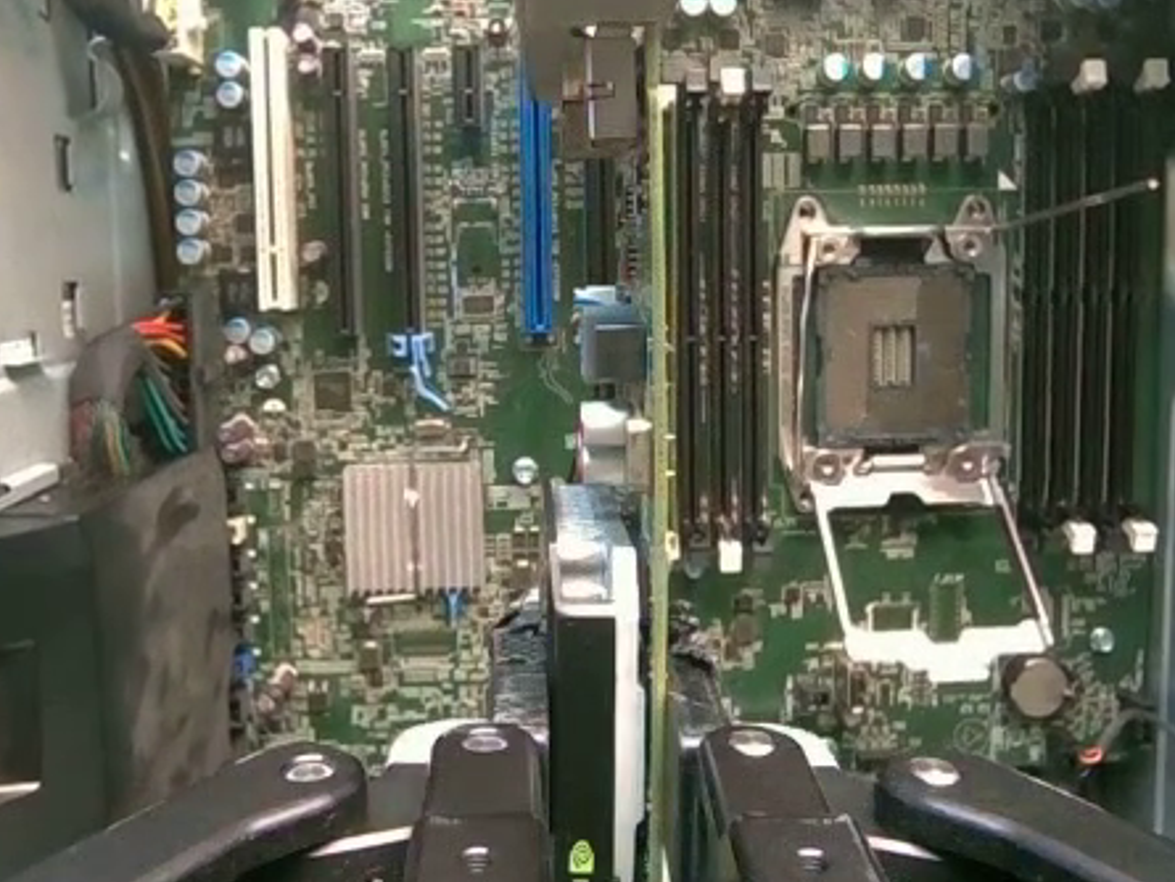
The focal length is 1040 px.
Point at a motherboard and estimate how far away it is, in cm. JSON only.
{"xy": [896, 80], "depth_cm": 33.3}
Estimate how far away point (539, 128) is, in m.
0.326
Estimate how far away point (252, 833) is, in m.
0.089
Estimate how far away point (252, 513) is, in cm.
33.8
